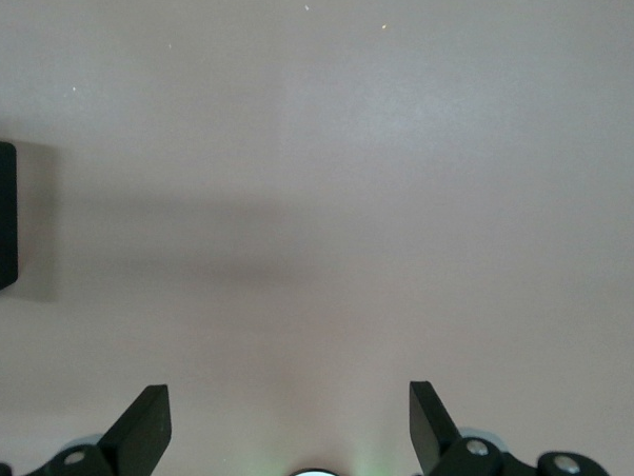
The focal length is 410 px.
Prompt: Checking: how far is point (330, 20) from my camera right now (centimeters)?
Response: 55.9 centimeters.

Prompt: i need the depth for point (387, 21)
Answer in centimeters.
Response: 55.7 centimeters.

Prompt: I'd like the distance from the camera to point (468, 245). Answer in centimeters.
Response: 62.0 centimeters.

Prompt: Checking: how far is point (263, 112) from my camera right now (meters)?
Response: 0.588 meters.

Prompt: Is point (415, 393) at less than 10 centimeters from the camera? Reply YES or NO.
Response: NO.

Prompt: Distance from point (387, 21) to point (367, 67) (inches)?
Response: 2.6 inches.

